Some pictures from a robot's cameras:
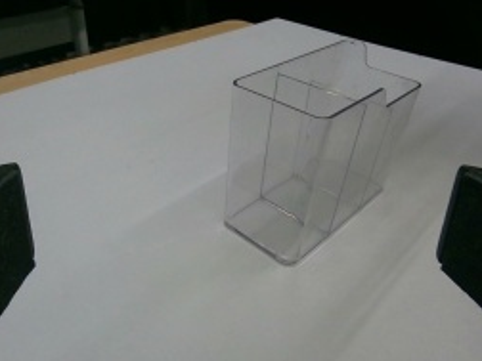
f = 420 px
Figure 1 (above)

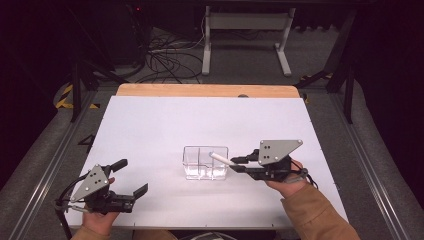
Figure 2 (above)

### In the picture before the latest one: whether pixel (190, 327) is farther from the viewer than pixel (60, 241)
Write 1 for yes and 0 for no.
0

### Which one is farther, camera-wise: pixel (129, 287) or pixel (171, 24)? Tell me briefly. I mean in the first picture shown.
Looks like pixel (171, 24).

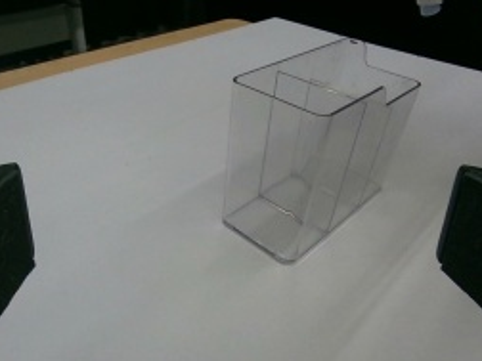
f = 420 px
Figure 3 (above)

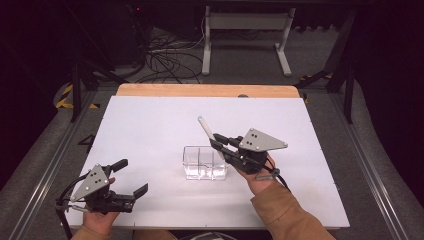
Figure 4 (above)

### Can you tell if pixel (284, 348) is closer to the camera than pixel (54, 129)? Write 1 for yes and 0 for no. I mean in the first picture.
1

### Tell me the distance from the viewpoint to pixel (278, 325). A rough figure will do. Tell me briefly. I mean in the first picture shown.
It's 22 centimeters away.

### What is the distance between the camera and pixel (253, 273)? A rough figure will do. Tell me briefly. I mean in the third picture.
The depth is 25 centimeters.

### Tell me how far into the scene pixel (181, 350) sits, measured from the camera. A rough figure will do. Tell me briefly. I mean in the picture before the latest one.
Roughly 20 centimeters.

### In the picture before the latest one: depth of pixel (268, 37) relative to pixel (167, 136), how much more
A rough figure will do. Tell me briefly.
That's about 27 centimeters.

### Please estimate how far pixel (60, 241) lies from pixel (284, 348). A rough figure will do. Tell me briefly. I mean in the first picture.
Approximately 16 centimeters.

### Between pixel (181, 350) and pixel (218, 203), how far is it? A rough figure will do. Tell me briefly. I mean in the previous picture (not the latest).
Looks like 12 centimeters.

